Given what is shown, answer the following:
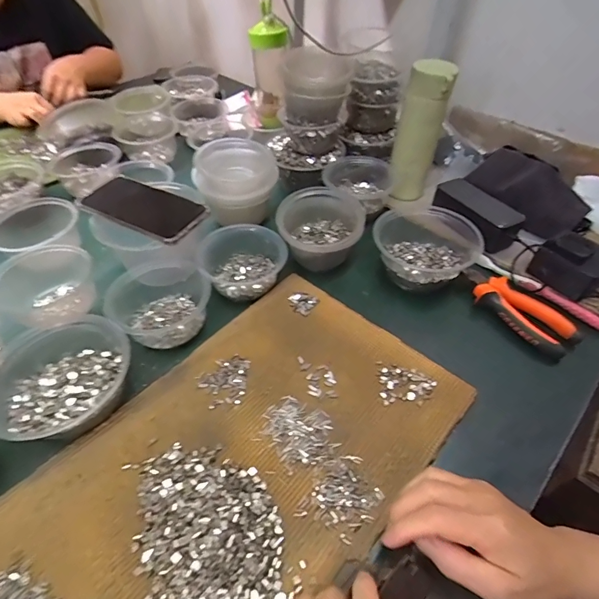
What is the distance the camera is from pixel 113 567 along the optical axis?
0.996ft

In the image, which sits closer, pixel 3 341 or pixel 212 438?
pixel 212 438

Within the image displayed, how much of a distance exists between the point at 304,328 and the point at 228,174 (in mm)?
299

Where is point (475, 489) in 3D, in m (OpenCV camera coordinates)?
(0.135, 0.146, 0.293)

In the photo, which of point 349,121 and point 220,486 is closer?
point 220,486

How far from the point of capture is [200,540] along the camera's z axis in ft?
0.987

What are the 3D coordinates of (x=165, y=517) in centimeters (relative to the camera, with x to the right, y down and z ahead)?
(-11.0, 17.9, 31.5)

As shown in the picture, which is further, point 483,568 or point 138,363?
point 138,363

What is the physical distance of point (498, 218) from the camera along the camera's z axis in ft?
1.723

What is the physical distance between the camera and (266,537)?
1.028ft

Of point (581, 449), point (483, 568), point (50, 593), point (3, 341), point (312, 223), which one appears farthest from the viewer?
point (312, 223)

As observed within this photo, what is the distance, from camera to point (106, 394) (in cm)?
38.0

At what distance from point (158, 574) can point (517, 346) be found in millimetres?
431

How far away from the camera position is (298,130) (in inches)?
23.66

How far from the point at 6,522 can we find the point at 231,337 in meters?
0.258

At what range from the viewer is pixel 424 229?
593mm

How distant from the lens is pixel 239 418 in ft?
1.272

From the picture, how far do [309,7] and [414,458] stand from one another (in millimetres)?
887

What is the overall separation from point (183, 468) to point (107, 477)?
0.073 m

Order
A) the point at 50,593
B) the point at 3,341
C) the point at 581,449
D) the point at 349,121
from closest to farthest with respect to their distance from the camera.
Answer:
the point at 50,593 < the point at 581,449 < the point at 3,341 < the point at 349,121

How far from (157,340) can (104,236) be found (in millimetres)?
145

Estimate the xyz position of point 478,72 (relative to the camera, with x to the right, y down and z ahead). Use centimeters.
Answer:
(30.9, -39.4, 66.2)

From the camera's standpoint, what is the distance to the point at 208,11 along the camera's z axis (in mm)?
1036
